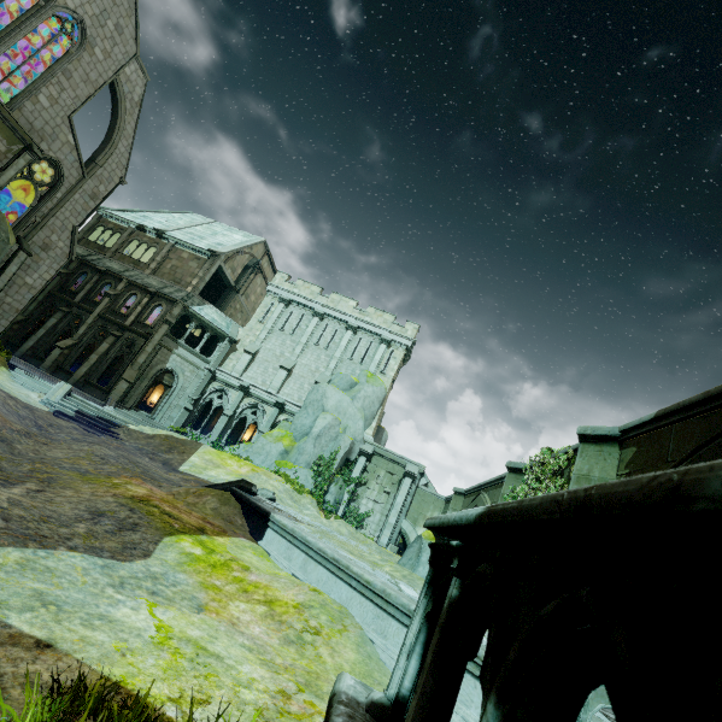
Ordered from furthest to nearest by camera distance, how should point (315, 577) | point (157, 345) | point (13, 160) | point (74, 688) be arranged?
point (157, 345)
point (13, 160)
point (315, 577)
point (74, 688)

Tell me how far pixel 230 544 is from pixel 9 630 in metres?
5.97

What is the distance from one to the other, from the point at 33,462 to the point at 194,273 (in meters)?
25.5

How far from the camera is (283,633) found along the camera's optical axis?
5.48 m

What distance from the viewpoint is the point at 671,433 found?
7048 mm

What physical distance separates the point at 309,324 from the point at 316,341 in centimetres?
167

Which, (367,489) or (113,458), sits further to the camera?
(367,489)

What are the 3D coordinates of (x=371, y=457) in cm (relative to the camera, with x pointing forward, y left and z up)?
(2807, -73, -705)

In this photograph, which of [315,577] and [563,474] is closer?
[315,577]

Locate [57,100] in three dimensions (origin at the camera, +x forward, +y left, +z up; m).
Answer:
(21.68, 17.34, 14.81)

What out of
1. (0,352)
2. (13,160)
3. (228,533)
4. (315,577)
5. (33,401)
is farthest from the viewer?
(13,160)

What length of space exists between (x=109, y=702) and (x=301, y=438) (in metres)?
25.7

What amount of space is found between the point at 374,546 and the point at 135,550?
1644 centimetres

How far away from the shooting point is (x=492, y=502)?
1607 cm

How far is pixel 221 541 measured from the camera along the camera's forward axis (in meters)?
8.48

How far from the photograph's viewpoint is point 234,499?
11644 millimetres

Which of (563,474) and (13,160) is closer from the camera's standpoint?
(563,474)

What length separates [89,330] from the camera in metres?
28.5

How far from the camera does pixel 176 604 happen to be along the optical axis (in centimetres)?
498

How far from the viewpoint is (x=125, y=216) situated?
1393 inches

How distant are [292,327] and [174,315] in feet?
30.5

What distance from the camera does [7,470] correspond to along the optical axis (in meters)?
8.29

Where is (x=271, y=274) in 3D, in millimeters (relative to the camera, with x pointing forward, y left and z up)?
(43028, 10080, 9693)
